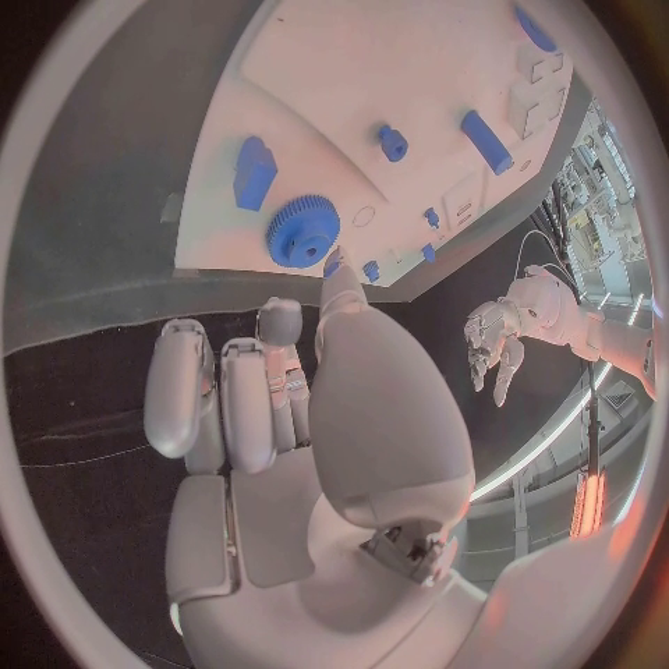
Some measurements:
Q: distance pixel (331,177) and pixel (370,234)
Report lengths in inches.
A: About 3.8 in, straight-line.
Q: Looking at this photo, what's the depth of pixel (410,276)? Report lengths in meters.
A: I'd estimate 0.419 m.
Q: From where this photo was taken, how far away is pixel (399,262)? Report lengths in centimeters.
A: I'd estimate 30.6 cm.
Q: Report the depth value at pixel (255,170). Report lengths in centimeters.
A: 6.3 cm or so.
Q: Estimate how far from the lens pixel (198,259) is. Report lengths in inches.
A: Depth: 4.6 in.
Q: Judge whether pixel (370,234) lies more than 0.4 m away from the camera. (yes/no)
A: no
